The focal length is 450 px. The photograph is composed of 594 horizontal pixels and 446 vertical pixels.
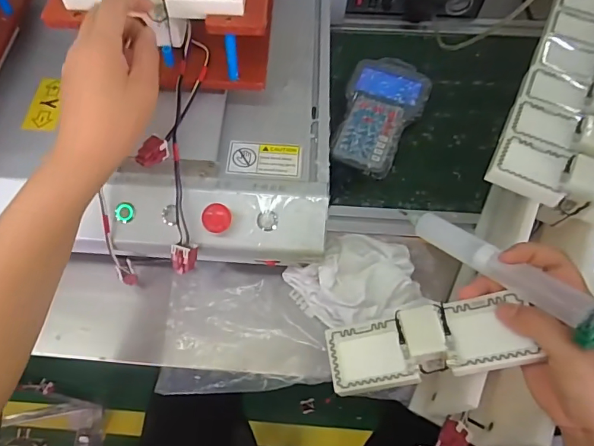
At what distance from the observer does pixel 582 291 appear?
0.345 metres

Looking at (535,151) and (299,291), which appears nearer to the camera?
(535,151)

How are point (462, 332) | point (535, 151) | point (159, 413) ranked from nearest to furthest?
point (462, 332)
point (535, 151)
point (159, 413)

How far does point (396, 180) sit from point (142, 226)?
1.114 feet

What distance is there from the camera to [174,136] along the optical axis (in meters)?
0.429

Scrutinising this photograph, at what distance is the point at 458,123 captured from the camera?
0.648m

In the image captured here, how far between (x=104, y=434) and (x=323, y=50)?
999 mm

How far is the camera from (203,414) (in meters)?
0.721

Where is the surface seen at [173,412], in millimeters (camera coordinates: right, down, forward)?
(-207, 315, 731)

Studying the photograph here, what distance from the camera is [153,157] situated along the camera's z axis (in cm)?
41.1

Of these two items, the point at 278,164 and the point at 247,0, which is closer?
the point at 247,0

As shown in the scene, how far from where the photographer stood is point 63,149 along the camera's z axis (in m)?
0.322

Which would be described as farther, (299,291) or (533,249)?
(299,291)

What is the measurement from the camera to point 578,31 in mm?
516

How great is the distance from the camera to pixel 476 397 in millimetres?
380

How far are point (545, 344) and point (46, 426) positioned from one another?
1.109 m

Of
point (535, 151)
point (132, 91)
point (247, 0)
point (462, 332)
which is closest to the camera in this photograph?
point (132, 91)

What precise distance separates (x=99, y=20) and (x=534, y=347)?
1.319 ft

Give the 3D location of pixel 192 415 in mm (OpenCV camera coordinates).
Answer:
(-173, 315, 723)

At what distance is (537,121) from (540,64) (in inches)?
2.95

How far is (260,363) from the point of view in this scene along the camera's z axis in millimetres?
502

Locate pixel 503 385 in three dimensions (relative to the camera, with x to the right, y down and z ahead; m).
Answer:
(0.209, 0.166, 0.475)
